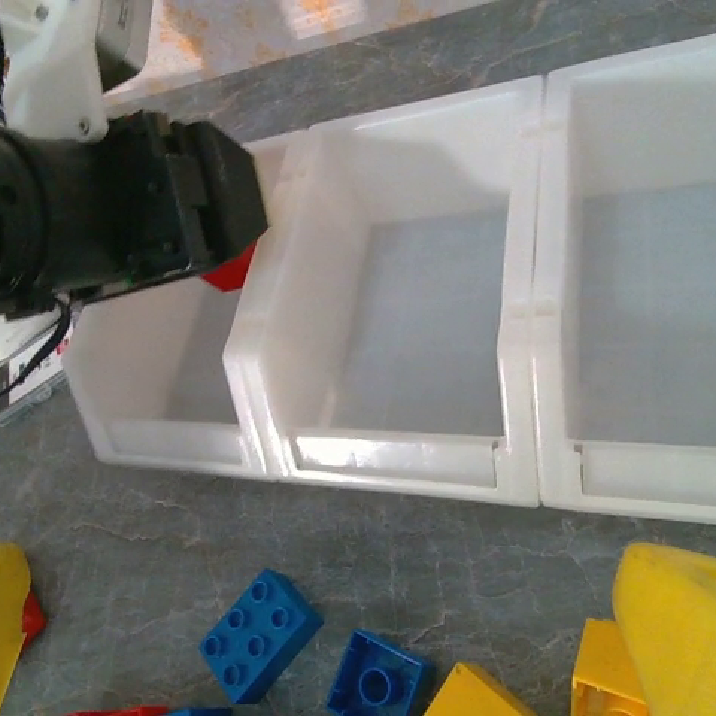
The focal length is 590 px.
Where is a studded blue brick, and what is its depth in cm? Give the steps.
Position in the image: (270, 625)
Edges: (221, 683), (298, 592)
Span in pixels = sqrt((298 - 221)**2 + (683 - 592)**2) = 119 px
Real span ~ 4.9 cm
Depth = focal length * real span / span in pixels = 590 * 4.9 / 119 = 24.3 cm
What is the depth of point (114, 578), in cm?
33.1
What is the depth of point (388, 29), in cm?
47.1
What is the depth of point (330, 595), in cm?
27.1
